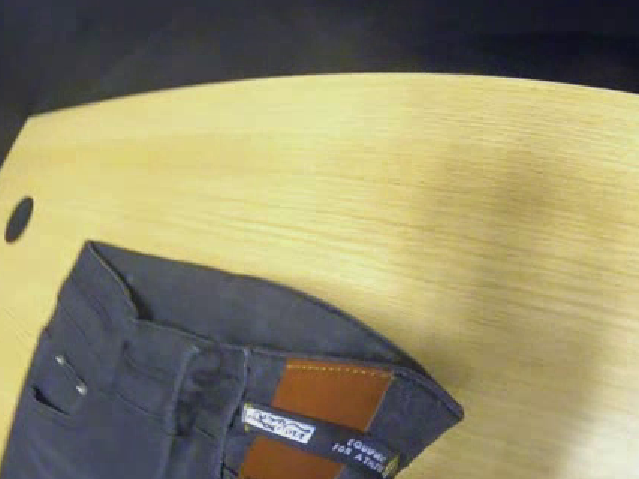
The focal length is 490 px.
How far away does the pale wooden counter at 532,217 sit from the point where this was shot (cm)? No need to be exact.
That's 20cm.
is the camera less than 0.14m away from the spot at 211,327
No.
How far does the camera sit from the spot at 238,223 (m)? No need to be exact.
Around 0.27m.
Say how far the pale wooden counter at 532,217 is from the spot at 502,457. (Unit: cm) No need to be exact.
I get 11cm.
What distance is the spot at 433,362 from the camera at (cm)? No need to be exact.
19cm or so.
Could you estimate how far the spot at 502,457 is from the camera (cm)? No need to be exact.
15cm.
